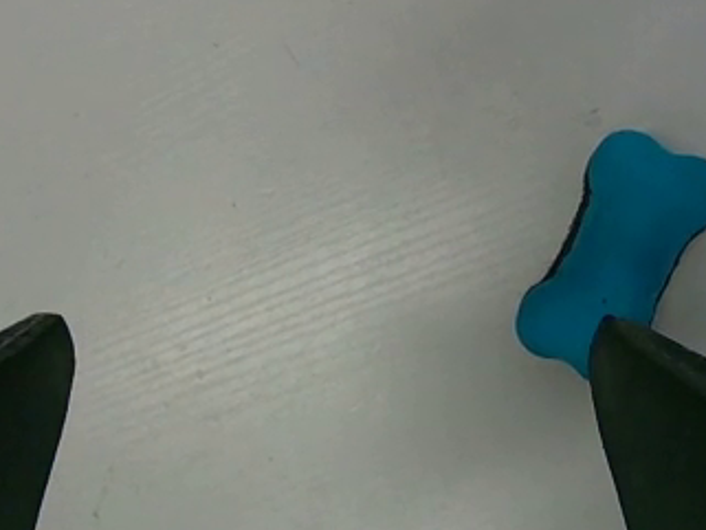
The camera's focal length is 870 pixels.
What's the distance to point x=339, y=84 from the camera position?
~291 mm

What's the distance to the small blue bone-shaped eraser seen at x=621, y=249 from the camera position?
~248 mm

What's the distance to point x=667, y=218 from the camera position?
~247 mm

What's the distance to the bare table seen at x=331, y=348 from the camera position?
~291 mm

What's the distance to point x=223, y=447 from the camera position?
~299 mm

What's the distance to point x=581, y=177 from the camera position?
~274 mm

